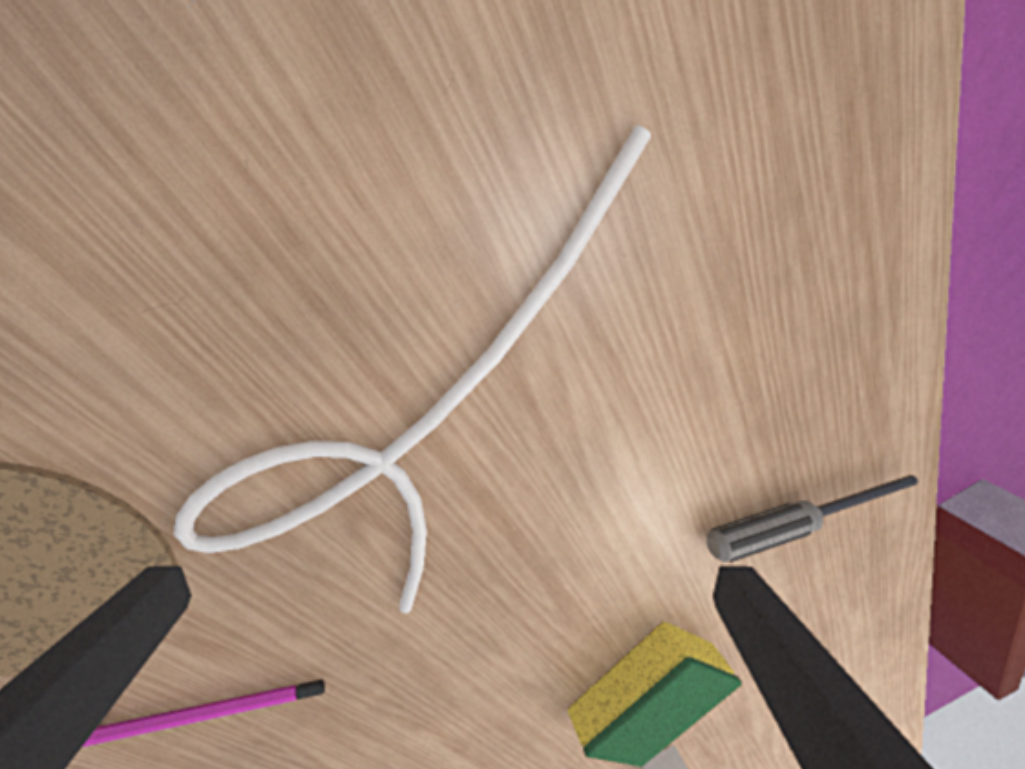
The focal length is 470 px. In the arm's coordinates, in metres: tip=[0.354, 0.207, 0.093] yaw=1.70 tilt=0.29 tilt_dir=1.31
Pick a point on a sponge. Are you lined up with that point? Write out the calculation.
Sponge: pixel (651, 696)
Going straight down, the gripper lands at: (399, 381)
Gap right in the picture ~ 0.125 m
Gap up in the picture ~ -0.209 m
Picture right, in the arm's axes = (cos(yaw), sin(yaw)) = (cos(1.70), sin(1.70)) = (-0.129, 0.992)
Picture up, in the arm's axes = (-sin(yaw), cos(yaw)) = (-0.992, -0.129)
Move = gap right * picture right + gap up * picture up = 0.125 * (-0.129, 0.992) + (-0.209) * (-0.992, -0.129) = (0.191, 0.151) m
Target = tip + move = (0.354, 0.207) + (0.191, 0.151) = (0.545, 0.358) m
Distance to move = sqrt(0.191**2 + 0.151**2) = 0.243 m
Lined up (within 0.02 m)? 0.243 >= 0.02, so no
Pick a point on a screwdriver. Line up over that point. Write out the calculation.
Screwdriver: pixel (786, 523)
Going straight down, the gripper lands at: (399, 381)
Gap right in the picture ~ 0.198 m
Gap up in the picture ~ -0.102 m
Picture right, in the arm's axes = (cos(yaw), sin(yaw)) = (cos(1.70), sin(1.70)) = (-0.129, 0.992)
Picture up, in the arm's axes = (-sin(yaw), cos(yaw)) = (-0.992, -0.129)
Move = gap right * picture right + gap up * picture up = 0.198 * (-0.129, 0.992) + (-0.102) * (-0.992, -0.129) = (0.076, 0.210) m
Target = tip + move = (0.354, 0.207) + (0.076, 0.210) = (0.430, 0.417) m
Distance to move = sqrt(0.076**2 + 0.210**2) = 0.223 m
Lined up already (within 0.02 m)? 0.223 >= 0.02, so no
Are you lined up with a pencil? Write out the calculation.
Pencil: pixel (205, 711)
Going straight down, the gripper lands at: (399, 381)
Gap right in the picture ~ -0.111 m
Gap up in the picture ~ -0.158 m
Picture right, in the arm's axes = (cos(yaw), sin(yaw)) = (cos(1.70), sin(1.70)) = (-0.129, 0.992)
Picture up, in the arm's axes = (-sin(yaw), cos(yaw)) = (-0.992, -0.129)
Move = gap right * picture right + gap up * picture up = -0.111 * (-0.129, 0.992) + (-0.158) * (-0.992, -0.129) = (0.171, -0.090) m
Target = tip + move = (0.354, 0.207) + (0.171, -0.090) = (0.525, 0.117) m
Distance to move = sqrt(0.171**2 + (-0.090)**2) = 0.193 m
Lined up (within 0.02 m)? 0.193 >= 0.02, so no
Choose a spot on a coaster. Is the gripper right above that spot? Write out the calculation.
Coaster: pixel (11, 561)
Going straight down, the gripper lands at: (399, 381)
Gap right in the picture ~ -0.143 m
Gap up in the picture ~ -0.050 m
Picture right, in the arm's axes = (cos(yaw), sin(yaw)) = (cos(1.70), sin(1.70)) = (-0.129, 0.992)
Picture up, in the arm's axes = (-sin(yaw), cos(yaw)) = (-0.992, -0.129)
Move = gap right * picture right + gap up * picture up = -0.143 * (-0.129, 0.992) + (-0.050) * (-0.992, -0.129) = (0.068, -0.135) m
Target = tip + move = (0.354, 0.207) + (0.068, -0.135) = (0.422, 0.072) m
Distance to move = sqrt(0.068**2 + (-0.135)**2) = 0.151 m
Lined up (within 0.02 m)? 0.151 >= 0.02, so no
